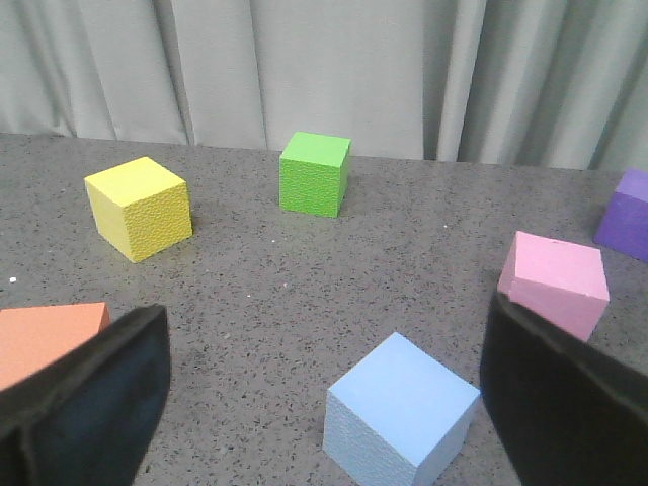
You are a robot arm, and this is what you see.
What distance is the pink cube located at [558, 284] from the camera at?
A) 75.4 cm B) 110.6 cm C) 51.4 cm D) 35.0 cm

D)

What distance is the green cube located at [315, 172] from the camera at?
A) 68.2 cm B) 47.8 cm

B)

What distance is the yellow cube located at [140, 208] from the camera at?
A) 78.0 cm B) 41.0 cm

B)

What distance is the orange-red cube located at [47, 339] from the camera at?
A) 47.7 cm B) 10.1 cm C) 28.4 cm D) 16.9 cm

C)

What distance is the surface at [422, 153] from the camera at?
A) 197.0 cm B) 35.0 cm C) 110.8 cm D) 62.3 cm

D)

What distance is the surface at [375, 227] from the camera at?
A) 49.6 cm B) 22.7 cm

A)

